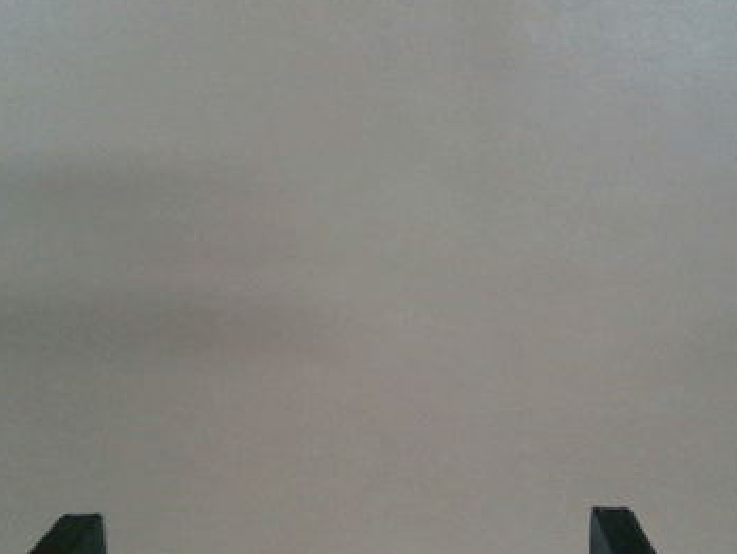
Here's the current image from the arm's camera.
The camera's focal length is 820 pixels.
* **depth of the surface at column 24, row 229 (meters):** 0.537
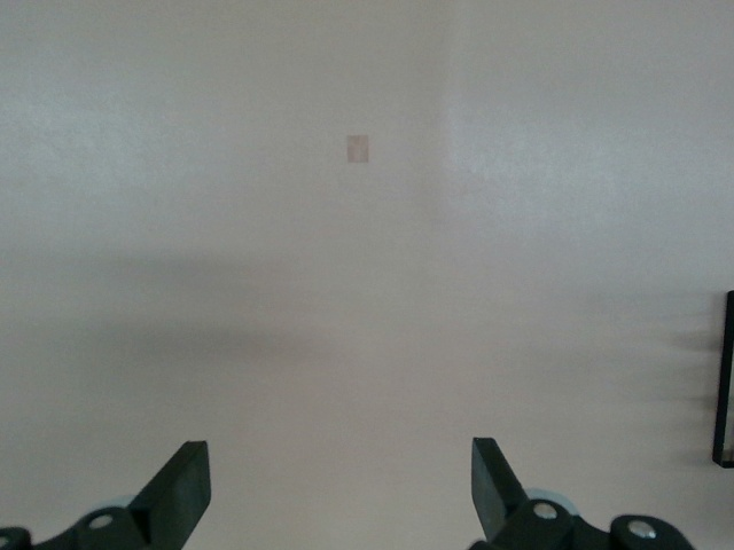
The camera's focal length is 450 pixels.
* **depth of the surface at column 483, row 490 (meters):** 0.133
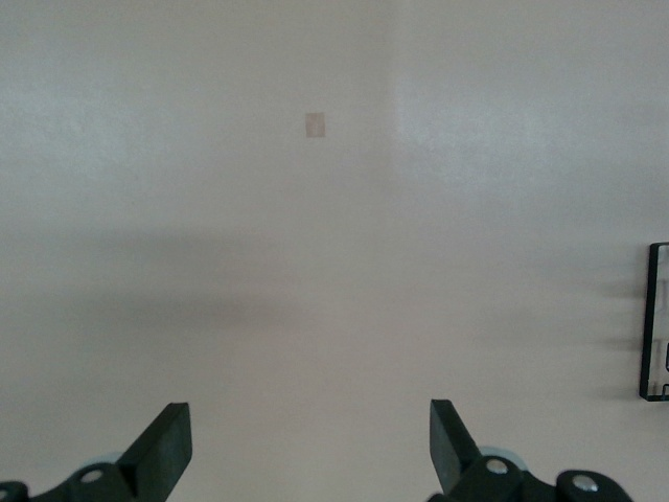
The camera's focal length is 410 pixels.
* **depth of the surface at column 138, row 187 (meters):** 0.514
